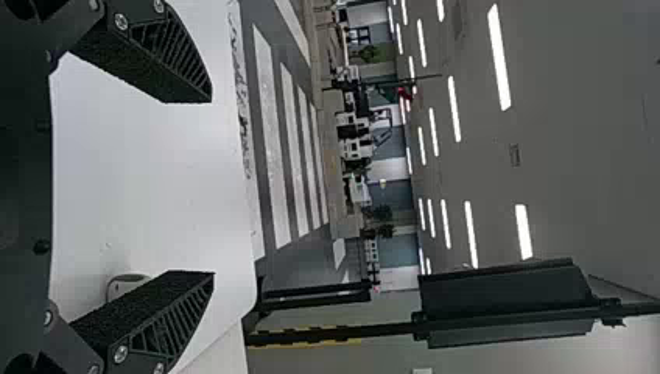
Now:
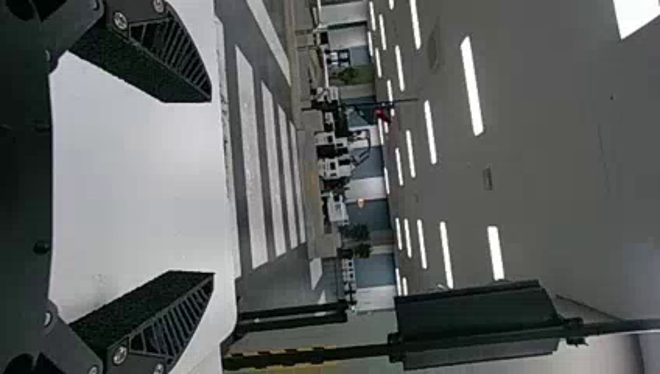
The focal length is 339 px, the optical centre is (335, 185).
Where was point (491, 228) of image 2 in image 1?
[518, 206]
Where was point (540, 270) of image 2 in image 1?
[570, 248]
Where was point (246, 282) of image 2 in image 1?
[271, 261]
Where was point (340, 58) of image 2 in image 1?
[359, 36]
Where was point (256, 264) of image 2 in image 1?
[279, 244]
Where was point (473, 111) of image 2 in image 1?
[501, 85]
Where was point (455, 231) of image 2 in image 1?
[480, 210]
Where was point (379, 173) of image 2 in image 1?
[401, 153]
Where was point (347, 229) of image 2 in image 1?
[370, 210]
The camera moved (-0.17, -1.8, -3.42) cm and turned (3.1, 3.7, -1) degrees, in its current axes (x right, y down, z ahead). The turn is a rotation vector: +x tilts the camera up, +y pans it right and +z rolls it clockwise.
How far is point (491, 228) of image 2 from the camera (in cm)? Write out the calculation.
In image 1: (518, 206)
Lens distortion: small
Without the rotation = (518, 206) rotated by (-3.1, -3.7, 1) degrees = (491, 226)
Shift in y = 226 - 228 = -2 px, too small to triangulate
Estimated depth ≈ 416.8 cm
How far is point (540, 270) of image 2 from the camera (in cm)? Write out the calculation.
In image 1: (570, 248)
Lens distortion: small
Without the rotation = (570, 248) rotated by (-3.1, -3.7, 1) degrees = (540, 268)
Shift in y = 268 - 270 = -2 px, too small to triangulate
Estimated depth ≈ 314.8 cm
